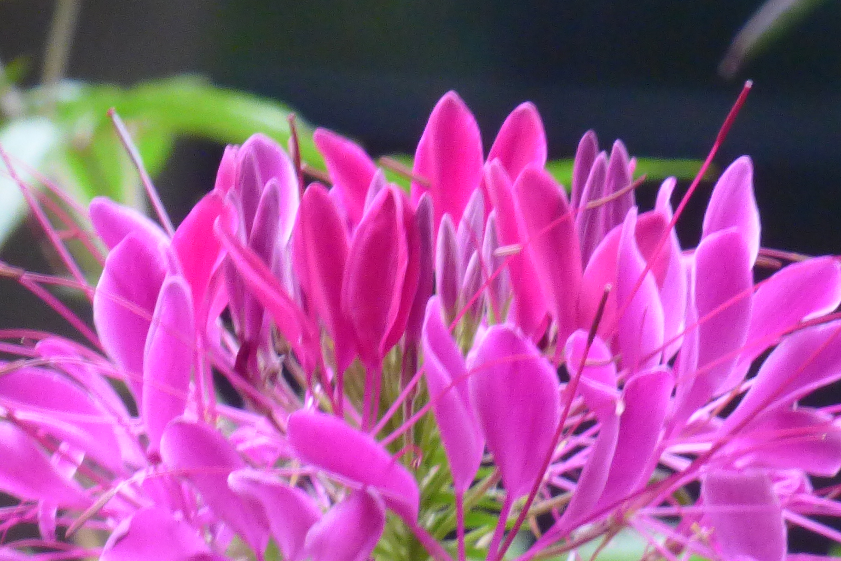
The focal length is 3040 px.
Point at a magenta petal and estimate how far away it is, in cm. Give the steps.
Pixel: (718, 317)
Edges: (704, 404), (727, 236)
Apparent span = √((727 - 704)² + (404 - 236)²) = 170 px
Physical span ≈ 2.1 cm
Distance = focal length · physical span / apparent span = 3040 · 2.1 / 170 = 37.6 cm
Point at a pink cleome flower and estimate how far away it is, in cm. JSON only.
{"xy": [443, 495], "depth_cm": 40.7}
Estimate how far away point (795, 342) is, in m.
0.386
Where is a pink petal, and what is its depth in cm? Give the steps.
Pixel: (515, 406)
Edges: (502, 325), (528, 493)
Apparent span = √((528 - 502)² + (493 - 325)²) = 170 px
Physical span ≈ 2.0 cm
Distance = focal length · physical span / apparent span = 3040 · 2.0 / 170 = 35.8 cm
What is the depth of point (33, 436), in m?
0.387
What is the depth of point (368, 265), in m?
0.378
